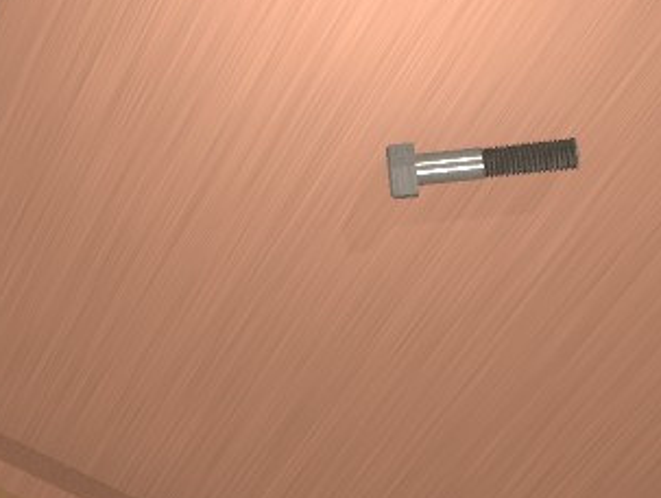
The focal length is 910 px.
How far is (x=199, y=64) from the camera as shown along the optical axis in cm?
16.4

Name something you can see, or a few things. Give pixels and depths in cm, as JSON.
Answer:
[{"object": "bolt", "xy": [474, 164], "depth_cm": 16.3}]

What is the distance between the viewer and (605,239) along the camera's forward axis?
176mm

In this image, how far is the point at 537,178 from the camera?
171mm

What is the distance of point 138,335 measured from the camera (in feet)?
0.62
